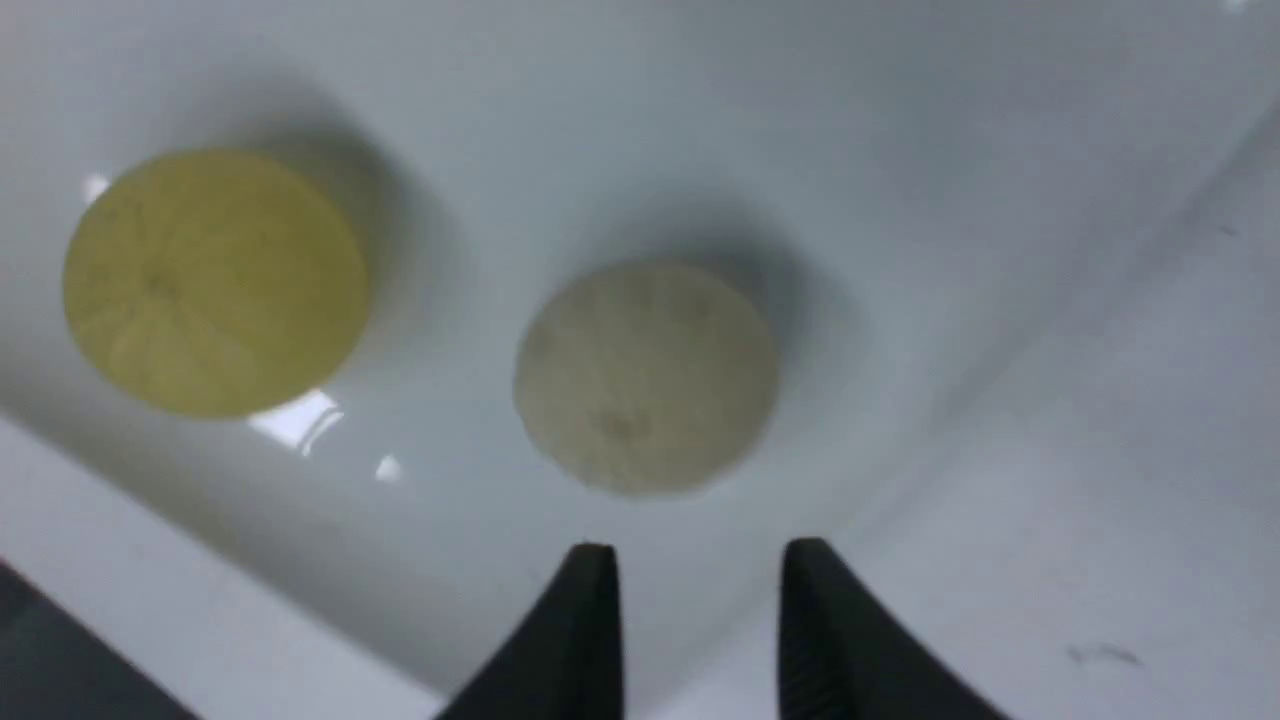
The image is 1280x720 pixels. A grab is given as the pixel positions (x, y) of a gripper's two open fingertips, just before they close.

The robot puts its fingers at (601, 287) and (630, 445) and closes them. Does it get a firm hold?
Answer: No

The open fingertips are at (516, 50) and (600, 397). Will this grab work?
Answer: No

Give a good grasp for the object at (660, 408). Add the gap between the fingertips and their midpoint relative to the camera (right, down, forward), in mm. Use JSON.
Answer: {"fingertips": [[650, 206], [669, 505]], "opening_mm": 71, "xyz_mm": [0, -3, 211]}

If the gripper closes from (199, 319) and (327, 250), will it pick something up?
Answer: No

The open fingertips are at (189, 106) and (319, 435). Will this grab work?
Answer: Yes

